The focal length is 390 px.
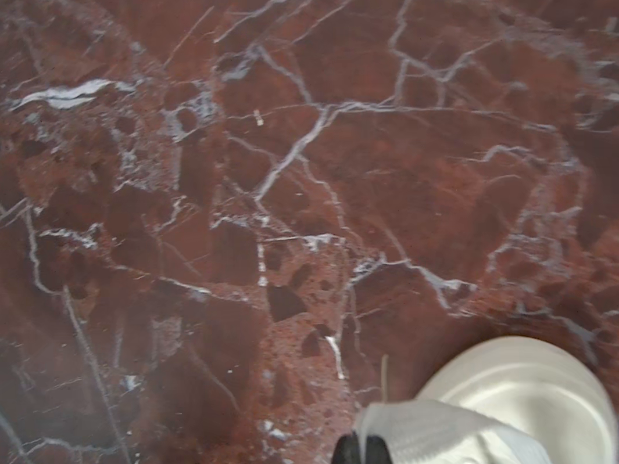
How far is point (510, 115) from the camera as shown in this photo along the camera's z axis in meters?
0.241

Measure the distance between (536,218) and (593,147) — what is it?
53 mm

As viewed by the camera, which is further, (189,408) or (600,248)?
(189,408)

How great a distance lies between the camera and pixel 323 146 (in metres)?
0.279

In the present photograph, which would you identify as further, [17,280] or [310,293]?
[17,280]

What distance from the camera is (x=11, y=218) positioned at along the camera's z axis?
0.358 meters

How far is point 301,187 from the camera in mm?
281

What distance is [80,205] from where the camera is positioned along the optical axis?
338 millimetres

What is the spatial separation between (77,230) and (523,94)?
1.128 ft

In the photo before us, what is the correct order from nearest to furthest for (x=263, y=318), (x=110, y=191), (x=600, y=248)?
(x=600, y=248) < (x=263, y=318) < (x=110, y=191)

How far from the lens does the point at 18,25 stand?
0.383 metres

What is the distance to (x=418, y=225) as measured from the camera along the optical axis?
0.252m

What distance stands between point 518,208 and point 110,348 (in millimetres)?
305

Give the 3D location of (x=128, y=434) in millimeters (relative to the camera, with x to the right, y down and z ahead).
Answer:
(-127, 136, 302)

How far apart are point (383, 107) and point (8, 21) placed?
35.3 centimetres

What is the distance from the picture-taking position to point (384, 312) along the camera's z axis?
0.829 ft

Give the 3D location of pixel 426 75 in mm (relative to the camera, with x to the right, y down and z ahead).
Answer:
(81, -100, 261)
